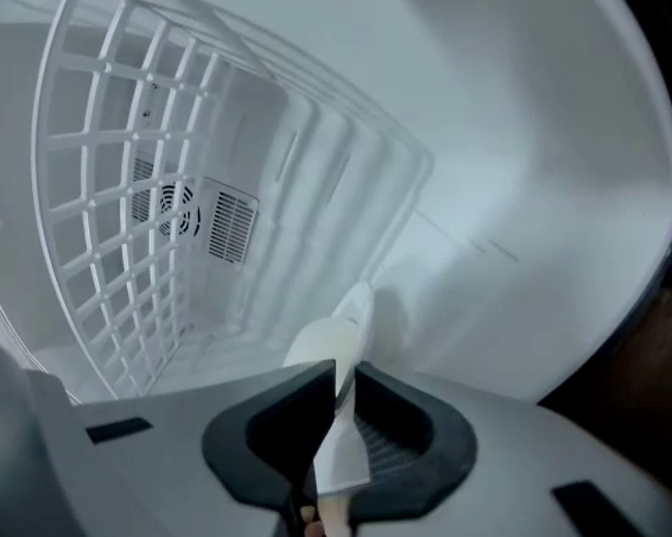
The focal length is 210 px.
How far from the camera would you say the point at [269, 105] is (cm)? 18.0 cm
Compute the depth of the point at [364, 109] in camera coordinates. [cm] 16.9 cm
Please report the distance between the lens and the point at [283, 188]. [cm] 22.7 cm
